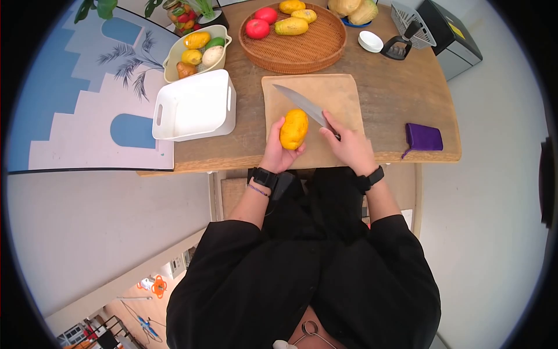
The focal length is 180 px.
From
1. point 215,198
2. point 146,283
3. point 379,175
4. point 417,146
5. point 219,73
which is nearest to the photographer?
point 379,175

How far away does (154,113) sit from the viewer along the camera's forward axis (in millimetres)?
398

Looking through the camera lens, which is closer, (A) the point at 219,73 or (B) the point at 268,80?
(A) the point at 219,73

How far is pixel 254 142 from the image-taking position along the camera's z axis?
0.479 metres

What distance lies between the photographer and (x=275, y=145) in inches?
14.87

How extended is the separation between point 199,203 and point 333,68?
104.3 centimetres

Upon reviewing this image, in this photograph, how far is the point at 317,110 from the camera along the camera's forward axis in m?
0.393

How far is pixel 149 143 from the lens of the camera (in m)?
0.413

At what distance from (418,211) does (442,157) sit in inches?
39.74

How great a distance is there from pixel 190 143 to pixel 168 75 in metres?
0.257

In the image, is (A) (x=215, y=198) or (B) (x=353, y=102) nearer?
(B) (x=353, y=102)

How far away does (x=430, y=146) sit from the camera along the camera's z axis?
409 mm

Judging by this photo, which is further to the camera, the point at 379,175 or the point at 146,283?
the point at 146,283

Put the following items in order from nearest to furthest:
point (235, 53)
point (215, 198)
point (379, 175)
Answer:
point (379, 175) < point (235, 53) < point (215, 198)

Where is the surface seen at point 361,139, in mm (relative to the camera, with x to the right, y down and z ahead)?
(171, -92, 347)

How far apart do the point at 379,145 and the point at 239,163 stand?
1.336 ft

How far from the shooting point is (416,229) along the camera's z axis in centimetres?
120.8

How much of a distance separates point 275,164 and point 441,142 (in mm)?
553

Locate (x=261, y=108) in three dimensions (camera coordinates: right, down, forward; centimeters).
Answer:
(-5.4, -21.1, 47.0)

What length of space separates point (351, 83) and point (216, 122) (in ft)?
1.261

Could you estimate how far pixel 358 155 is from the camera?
340 mm

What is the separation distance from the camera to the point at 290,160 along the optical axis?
0.428m

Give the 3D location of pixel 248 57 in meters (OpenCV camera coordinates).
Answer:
(-0.103, -0.402, 0.464)
